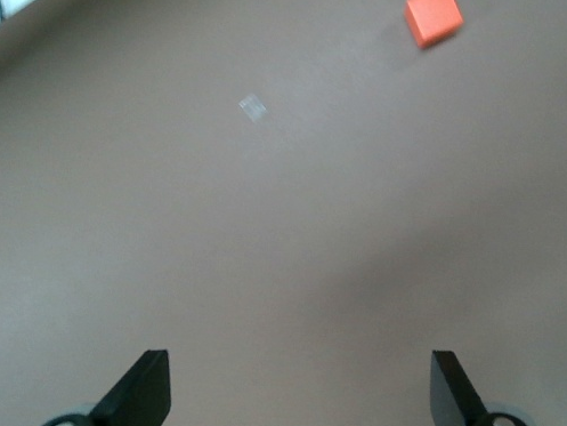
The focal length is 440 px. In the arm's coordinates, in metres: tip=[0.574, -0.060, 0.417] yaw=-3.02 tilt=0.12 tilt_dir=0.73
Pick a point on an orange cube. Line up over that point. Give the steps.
Orange cube: at (434, 16)
Where the gripper would land: (355, 188)
Error right in the image ~ 0.093 m
Error up in the image ~ 0.201 m
Image right, in the arm's axes = (cos(yaw), sin(yaw)) = (cos(-3.02), sin(-3.02)) = (-0.993, -0.121)
Image up, in the arm's axes = (-sin(yaw), cos(yaw)) = (0.121, -0.993)
Move = error right * image right + error up * image up = 0.093 * (-0.993, -0.121) + 0.201 * (0.121, -0.993) = (-0.068, -0.211) m
Goal = tip + move = (0.574, -0.060) + (-0.068, -0.211) = (0.506, -0.271) m
Distance to move = sqrt((-0.068)**2 + (-0.211)**2) = 0.222 m
Lined up already (within 0.02 m)? 0.222 >= 0.02, so no
